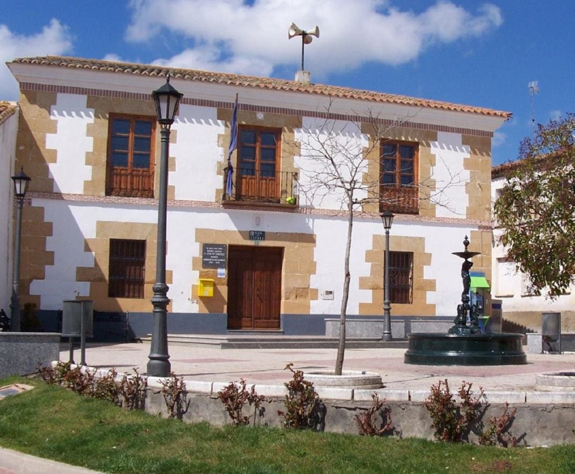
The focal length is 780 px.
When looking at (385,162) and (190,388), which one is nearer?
(190,388)

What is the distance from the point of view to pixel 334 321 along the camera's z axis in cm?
2053

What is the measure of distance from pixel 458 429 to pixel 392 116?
15552mm

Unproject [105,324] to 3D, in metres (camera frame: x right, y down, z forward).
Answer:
(-4.49, 2.16, 19.31)

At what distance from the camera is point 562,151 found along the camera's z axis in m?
8.90

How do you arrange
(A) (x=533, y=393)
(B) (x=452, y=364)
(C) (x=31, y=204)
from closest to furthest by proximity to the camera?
1. (A) (x=533, y=393)
2. (B) (x=452, y=364)
3. (C) (x=31, y=204)

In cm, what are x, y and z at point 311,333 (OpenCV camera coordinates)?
(62, 255, 2079)

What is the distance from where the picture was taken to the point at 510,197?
364 inches

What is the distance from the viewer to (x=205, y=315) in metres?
19.9

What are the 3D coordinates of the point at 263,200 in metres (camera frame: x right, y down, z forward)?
(-0.62, -0.97, 20.55)

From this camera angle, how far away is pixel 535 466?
6.45 m

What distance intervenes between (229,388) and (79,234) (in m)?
12.4

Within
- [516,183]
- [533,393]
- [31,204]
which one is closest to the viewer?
[533,393]

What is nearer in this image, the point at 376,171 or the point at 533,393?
the point at 533,393

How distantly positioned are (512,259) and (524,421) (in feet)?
8.78

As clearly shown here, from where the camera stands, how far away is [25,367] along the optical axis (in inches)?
441

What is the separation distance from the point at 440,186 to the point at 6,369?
46.5 ft

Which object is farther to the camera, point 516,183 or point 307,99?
point 307,99

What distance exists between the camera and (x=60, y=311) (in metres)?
19.0

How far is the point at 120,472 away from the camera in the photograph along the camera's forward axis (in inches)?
267

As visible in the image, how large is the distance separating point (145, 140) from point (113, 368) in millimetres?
10994

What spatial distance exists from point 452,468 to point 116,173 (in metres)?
15.0

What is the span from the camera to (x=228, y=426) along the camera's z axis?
775cm
